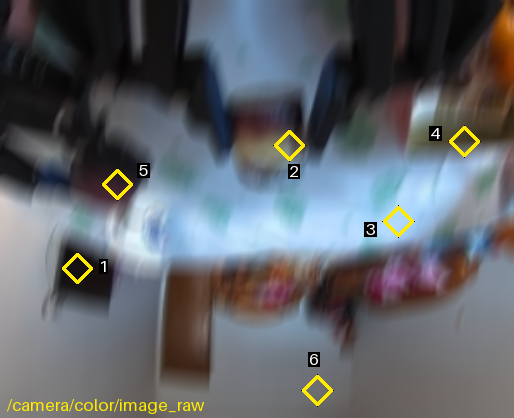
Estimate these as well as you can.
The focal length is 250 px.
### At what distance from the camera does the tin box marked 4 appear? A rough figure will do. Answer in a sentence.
That's 166 mm.

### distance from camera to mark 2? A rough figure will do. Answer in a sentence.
The depth is 101 mm.

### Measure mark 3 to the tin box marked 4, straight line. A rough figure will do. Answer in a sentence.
The distance is about 185 mm.

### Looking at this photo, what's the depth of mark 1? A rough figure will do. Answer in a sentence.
The camera is 1210 mm from mark 1.

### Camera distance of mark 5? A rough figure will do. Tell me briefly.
125 mm or so.

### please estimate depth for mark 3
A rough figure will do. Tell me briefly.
Approximately 330 mm.

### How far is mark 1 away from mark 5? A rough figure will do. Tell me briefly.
Somewhere around 1559 mm.

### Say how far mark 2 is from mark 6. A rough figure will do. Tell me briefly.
Just about 4825 mm.

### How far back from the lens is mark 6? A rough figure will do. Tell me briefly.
Maybe 3459 mm.

